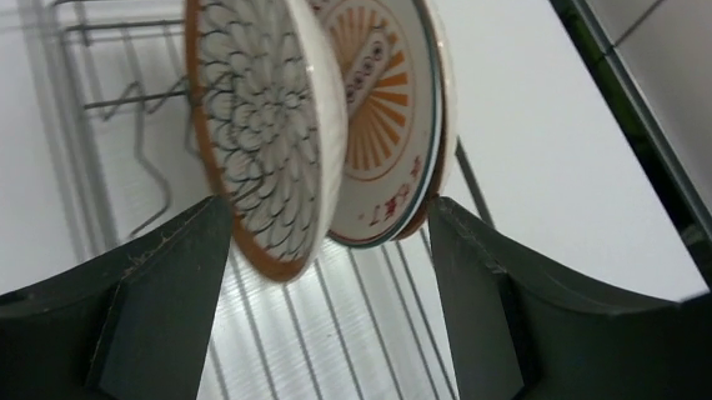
the lattice-faced plate at (260, 115) distance (gripper tips)	0.172 metres
the sunburst medallion at (382, 79) sideways distance from gripper	0.029 metres right
the sunburst medallion at (382, 79) ahead of fingertips along the gripper's pointing direction	0.144 metres
